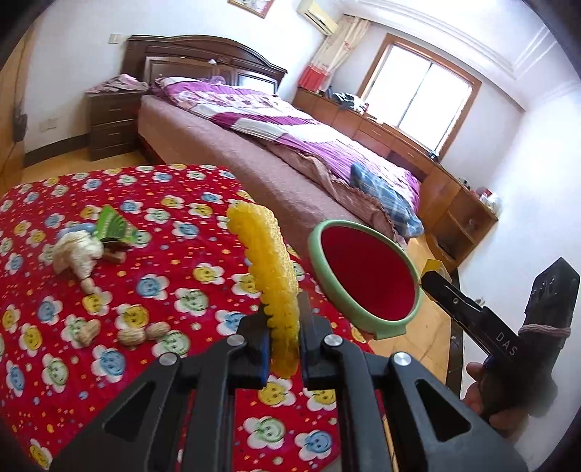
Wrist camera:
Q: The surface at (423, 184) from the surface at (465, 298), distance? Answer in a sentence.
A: The vector from the surface at (423, 184) to the surface at (465, 298) has a length of 114.6 inches.
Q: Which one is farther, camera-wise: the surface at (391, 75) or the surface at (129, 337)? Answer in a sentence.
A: Comparing the surface at (129, 337) and the surface at (391, 75), the more distant object is the surface at (391, 75).
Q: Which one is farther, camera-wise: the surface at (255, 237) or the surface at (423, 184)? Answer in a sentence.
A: Of the surface at (255, 237) and the surface at (423, 184), the more remote from the camera is the surface at (423, 184).
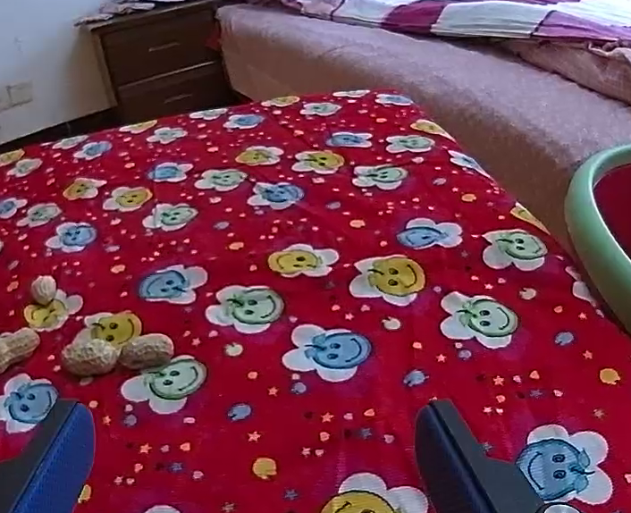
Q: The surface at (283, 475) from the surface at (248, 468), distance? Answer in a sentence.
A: The vector from the surface at (283, 475) to the surface at (248, 468) has a length of 0.5 inches.
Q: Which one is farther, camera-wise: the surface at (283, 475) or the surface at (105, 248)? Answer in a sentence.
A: Comparing the surface at (105, 248) and the surface at (283, 475), the more distant object is the surface at (105, 248).
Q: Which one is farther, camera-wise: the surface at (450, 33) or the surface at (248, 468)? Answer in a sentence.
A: Of the surface at (450, 33) and the surface at (248, 468), the more remote from the camera is the surface at (450, 33).
